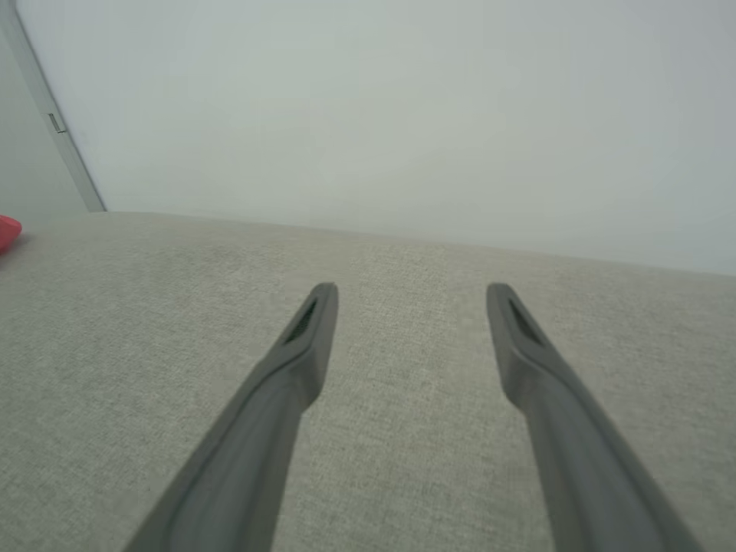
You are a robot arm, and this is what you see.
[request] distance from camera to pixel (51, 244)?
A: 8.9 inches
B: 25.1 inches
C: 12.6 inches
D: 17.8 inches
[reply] D
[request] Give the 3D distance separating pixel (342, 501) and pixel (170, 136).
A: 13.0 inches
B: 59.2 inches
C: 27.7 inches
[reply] C
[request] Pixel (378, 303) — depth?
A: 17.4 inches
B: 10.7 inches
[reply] B
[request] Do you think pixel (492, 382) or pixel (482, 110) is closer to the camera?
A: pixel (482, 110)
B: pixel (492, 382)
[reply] B
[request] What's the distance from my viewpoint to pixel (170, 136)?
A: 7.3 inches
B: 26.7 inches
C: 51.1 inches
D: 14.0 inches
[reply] B
